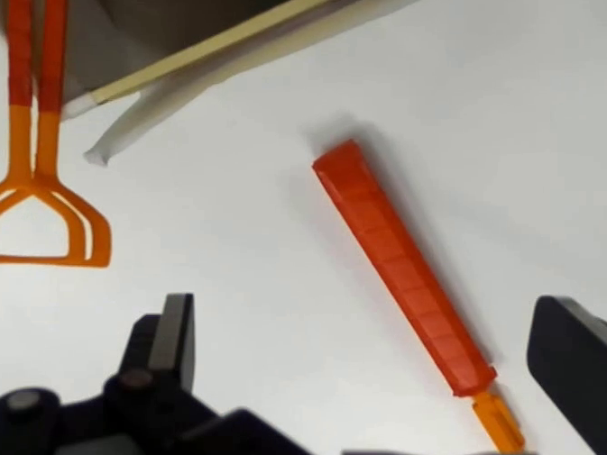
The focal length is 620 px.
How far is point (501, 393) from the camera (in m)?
0.299
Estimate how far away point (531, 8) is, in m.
0.240
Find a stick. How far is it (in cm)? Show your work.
Pixel: (409, 277)
Endpoints: (403, 313), (444, 288)
Span in the image = sqrt((444 - 403)^2 + (313 - 288)^2) = 48 px
Real span ≈ 2.1 cm
Distance from the camera = focal length * real span / span in the image = 620 * 2.1 / 48 = 27.1 cm
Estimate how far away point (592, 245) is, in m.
0.269
